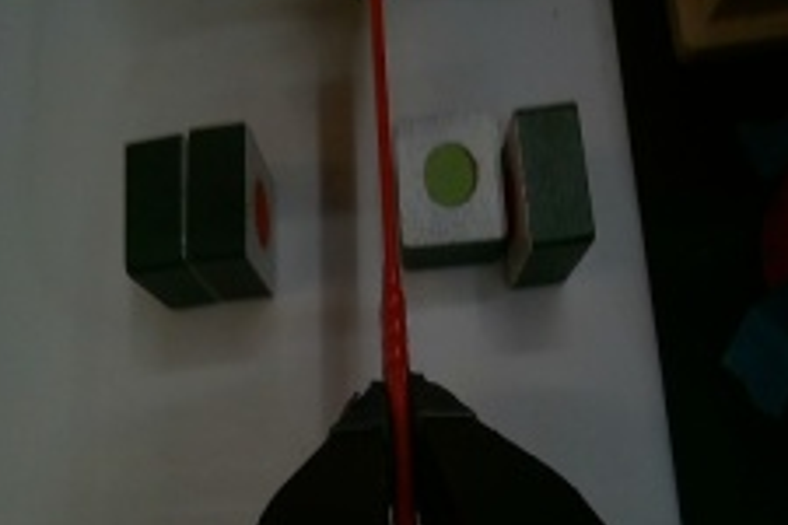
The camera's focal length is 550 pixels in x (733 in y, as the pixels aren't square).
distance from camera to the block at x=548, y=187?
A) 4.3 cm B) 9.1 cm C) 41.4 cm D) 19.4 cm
D) 19.4 cm
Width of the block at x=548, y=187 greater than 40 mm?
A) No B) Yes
A) No
